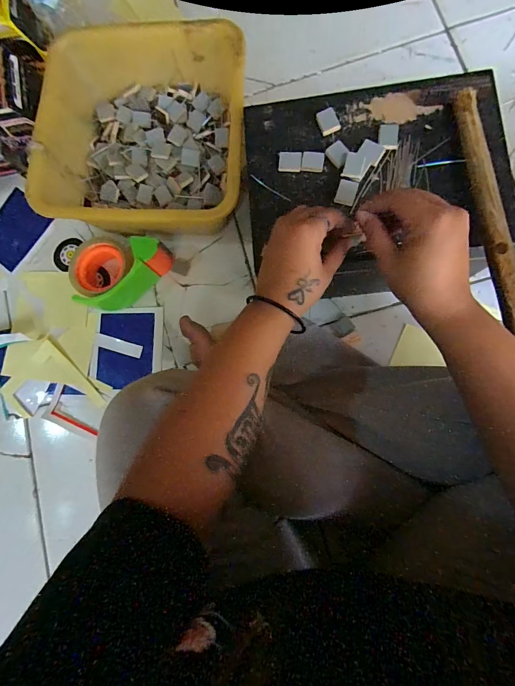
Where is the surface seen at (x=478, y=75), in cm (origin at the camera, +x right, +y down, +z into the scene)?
(23.7, -28.7, 35.3)

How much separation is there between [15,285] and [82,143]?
25.3cm

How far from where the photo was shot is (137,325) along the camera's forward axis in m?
0.520

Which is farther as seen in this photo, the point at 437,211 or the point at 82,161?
the point at 82,161

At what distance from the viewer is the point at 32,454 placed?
1.644 ft

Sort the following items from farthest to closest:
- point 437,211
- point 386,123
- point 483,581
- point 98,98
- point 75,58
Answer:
1. point 98,98
2. point 75,58
3. point 386,123
4. point 483,581
5. point 437,211

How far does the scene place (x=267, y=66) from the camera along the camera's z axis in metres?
0.543

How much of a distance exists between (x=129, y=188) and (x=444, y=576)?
575mm

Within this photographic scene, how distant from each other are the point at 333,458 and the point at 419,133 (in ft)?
1.225

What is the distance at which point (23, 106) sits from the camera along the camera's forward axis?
460mm

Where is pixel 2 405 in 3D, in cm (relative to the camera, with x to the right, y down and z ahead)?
(-40.3, 9.8, 52.0)

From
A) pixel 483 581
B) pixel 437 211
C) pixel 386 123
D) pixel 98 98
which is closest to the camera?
pixel 437 211

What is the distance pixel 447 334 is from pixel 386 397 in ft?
0.428

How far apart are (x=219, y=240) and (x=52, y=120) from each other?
0.264m

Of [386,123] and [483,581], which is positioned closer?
[483,581]

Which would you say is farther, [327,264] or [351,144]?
[351,144]

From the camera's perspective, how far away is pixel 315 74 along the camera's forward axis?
53.1 centimetres

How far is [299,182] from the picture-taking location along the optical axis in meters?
0.369

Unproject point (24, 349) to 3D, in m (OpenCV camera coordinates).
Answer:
(-0.367, 0.010, 0.518)

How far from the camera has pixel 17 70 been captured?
463 mm

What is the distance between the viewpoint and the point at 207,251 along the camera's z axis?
1.696ft

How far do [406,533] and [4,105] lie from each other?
71.7cm

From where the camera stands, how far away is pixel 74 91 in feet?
1.510
